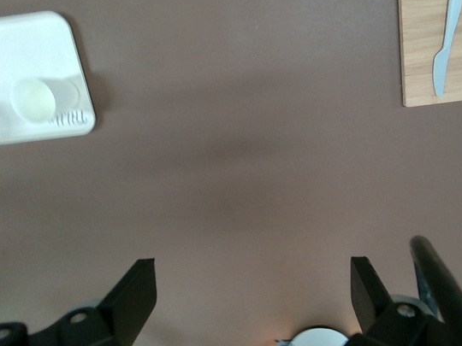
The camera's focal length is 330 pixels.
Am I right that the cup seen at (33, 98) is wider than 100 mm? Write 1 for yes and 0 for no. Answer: 0
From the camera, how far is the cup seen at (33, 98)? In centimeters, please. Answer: The cup seen at (33, 98) sits about 54.0 cm away.
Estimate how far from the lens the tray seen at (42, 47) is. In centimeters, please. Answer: The tray seen at (42, 47) sits about 59.3 cm away.
